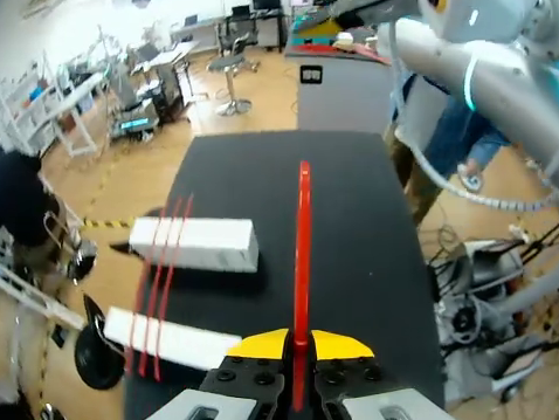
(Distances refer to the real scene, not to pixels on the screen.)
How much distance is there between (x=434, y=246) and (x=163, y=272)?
1554 millimetres

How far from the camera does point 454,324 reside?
0.911 meters

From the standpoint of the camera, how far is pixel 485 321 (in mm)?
773

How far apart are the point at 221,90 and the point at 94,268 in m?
2.506

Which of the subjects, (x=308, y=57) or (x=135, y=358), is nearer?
(x=135, y=358)

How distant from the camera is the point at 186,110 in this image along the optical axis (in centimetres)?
263.5

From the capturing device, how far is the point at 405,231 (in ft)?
1.870

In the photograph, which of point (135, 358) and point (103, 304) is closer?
point (135, 358)

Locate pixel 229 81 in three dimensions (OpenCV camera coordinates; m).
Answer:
(-0.533, -1.320, 2.270)

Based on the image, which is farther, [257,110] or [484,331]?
[257,110]

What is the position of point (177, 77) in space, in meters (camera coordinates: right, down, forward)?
(-1.300, -1.644, 2.580)

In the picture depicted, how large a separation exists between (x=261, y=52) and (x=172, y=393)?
4.822 m

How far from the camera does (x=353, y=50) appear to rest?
1.495m

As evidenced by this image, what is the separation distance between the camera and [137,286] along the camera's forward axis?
1341 mm

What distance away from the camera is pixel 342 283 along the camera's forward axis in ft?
1.642

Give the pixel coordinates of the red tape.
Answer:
(302, 253)

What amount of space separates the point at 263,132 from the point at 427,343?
0.805m

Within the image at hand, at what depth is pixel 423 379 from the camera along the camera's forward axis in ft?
1.142
